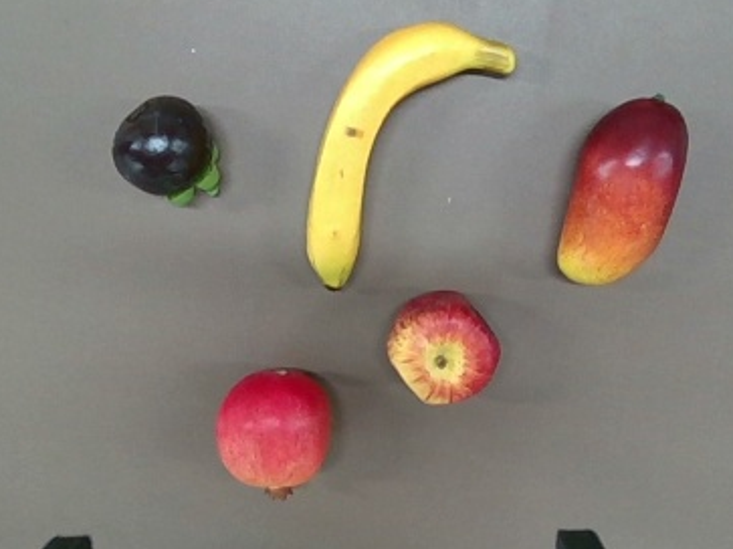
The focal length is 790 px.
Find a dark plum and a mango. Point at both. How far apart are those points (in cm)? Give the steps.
Dark plum: pixel (164, 148), depth ≈ 47.3 cm
Mango: pixel (620, 190), depth ≈ 45.9 cm
Difference across the image ≈ 27.3 cm
Depth difference = 47.3 - 45.9 = 1.4 cm
Total distance = √(difference across the image² + depth difference²) = √(27.3² + 1.4²) = 27.3 cm
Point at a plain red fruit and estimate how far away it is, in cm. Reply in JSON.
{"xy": [277, 432], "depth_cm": 49.3}
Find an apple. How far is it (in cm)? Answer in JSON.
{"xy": [443, 348], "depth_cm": 48.1}
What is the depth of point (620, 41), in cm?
49.4
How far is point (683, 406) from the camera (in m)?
0.540
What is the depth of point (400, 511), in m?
0.568
